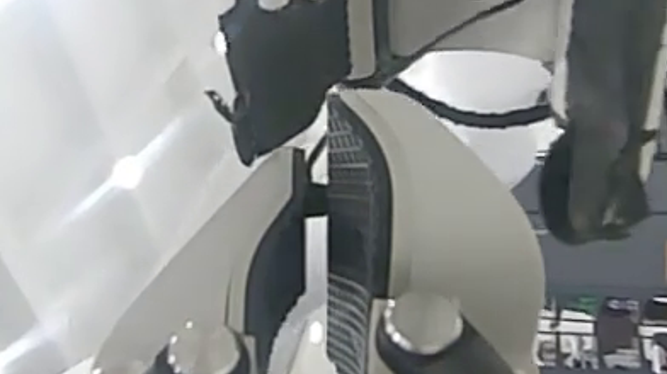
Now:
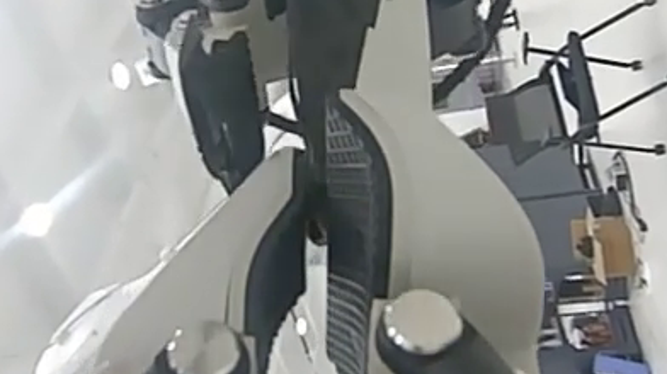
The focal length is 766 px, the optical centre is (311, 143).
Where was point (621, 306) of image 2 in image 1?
out of view
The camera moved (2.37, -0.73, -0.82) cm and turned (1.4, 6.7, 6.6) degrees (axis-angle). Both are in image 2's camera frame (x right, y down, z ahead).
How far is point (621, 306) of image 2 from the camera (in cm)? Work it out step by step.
In image 1: out of view, so can't triangulate
Depth by eye ≈ 495.7 cm
